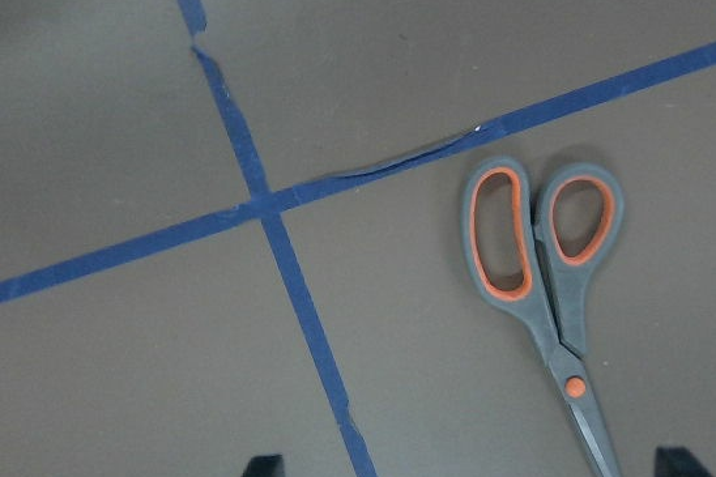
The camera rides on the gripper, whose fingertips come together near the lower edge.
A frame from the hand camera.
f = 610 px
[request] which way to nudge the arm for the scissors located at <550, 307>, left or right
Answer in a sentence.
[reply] Relative to my fingers, the scissors located at <550, 307> is on my right.
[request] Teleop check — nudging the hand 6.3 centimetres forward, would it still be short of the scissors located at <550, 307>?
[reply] yes
